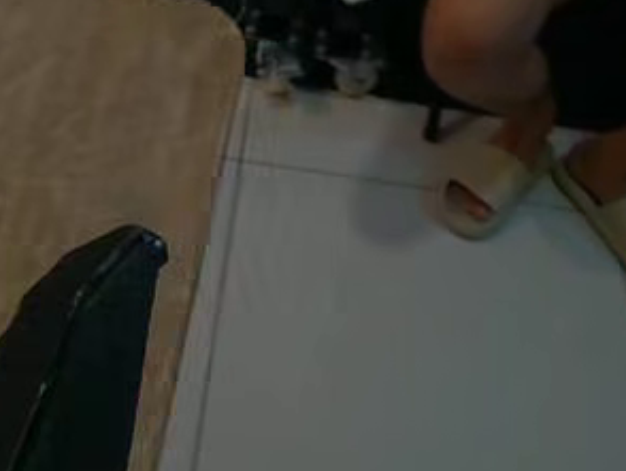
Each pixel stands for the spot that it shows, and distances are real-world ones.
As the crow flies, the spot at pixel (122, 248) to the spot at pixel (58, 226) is 0.121m.
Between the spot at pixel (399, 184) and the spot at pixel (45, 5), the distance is 0.999m.
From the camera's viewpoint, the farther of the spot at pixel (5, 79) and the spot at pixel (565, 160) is the spot at pixel (565, 160).
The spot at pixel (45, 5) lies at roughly 0.265m from the camera.
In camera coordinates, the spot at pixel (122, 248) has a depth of 0.104m.
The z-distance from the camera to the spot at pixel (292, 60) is 1.272m.
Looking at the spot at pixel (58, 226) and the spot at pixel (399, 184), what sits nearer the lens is the spot at pixel (58, 226).
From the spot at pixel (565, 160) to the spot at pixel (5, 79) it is 1.142m.
